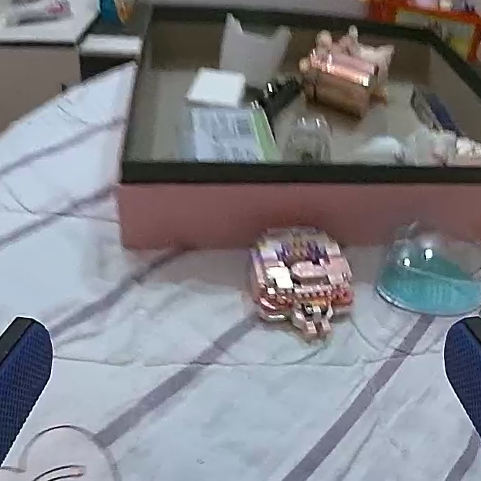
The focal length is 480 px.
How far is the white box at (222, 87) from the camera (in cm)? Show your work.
Actual size ≈ 4.1 cm
Opposite edges: (190, 85), (245, 90)
Size in the image = √((245 - 190)² + (90 - 85)²) = 55 px
Distance = focal length × actual size / size in the image = 480 × 4.1 / 55 = 35.8 cm
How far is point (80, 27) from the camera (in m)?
1.151
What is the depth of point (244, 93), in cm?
38.7
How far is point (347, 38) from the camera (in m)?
0.406
